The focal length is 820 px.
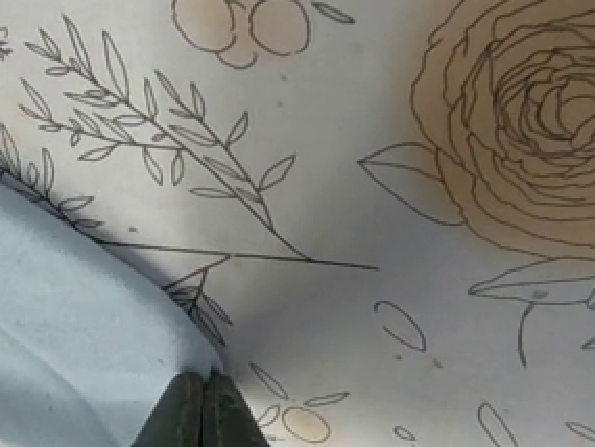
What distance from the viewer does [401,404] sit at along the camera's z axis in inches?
5.44

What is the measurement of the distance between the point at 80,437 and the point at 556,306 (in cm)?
10.7

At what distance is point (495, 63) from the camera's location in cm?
10.0

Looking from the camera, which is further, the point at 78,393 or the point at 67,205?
the point at 78,393

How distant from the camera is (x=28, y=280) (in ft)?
0.491

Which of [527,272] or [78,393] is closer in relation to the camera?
[527,272]

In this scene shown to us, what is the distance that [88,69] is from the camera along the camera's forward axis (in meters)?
0.121

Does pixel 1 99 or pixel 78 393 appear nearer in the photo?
pixel 1 99

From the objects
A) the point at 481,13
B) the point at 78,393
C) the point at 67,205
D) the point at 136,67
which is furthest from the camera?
the point at 78,393

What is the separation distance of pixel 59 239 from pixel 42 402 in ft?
0.162

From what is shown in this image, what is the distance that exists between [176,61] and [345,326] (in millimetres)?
49

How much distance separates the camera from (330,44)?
0.347 ft

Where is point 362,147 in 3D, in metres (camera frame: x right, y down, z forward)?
(0.008, -0.010, 0.113)

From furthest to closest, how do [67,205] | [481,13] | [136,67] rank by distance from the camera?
[67,205] → [136,67] → [481,13]

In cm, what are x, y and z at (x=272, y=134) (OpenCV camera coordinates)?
(-0.4, -1.2, 11.6)

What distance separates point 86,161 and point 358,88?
0.048 meters

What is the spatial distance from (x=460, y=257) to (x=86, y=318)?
0.234ft

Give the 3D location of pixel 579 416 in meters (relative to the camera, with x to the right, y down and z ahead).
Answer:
(0.042, 0.029, 0.126)

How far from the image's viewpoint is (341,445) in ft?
0.492

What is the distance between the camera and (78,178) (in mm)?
134

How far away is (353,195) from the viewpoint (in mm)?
117

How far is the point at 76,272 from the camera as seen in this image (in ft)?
0.469
